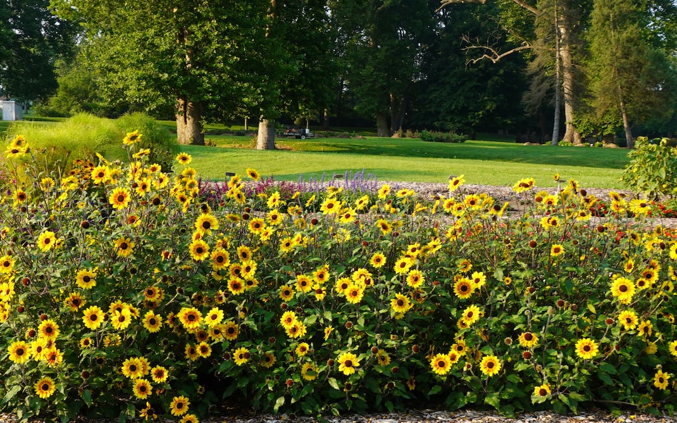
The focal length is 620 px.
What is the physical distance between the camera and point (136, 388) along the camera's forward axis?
261cm

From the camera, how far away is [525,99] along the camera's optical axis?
105 ft

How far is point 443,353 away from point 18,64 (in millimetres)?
31991

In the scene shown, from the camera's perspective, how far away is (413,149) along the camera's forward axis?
22.7m

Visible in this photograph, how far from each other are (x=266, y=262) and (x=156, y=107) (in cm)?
1619

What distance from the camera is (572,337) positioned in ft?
9.23

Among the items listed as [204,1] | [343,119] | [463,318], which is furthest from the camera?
[343,119]

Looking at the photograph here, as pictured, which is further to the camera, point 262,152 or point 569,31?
point 569,31

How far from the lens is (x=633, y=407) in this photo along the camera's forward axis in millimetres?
2816

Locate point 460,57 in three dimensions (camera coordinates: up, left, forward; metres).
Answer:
(9.48, -7.55, 37.89)

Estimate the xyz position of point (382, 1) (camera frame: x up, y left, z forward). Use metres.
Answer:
(11.74, -2.50, 34.84)

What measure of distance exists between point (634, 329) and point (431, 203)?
2214mm

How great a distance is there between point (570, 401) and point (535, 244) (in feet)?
2.72

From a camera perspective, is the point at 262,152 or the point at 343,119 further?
the point at 343,119

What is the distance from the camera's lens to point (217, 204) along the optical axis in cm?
423

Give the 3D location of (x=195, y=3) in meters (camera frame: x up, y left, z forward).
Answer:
(5.86, 3.98, 17.98)

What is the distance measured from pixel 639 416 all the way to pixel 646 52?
28.6 meters

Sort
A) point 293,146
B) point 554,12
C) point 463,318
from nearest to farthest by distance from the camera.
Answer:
point 463,318, point 293,146, point 554,12

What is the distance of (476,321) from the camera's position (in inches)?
113

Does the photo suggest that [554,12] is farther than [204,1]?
Yes

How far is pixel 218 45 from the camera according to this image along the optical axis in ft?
56.6

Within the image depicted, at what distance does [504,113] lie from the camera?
39504 millimetres

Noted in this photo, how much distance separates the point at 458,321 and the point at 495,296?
0.80 ft
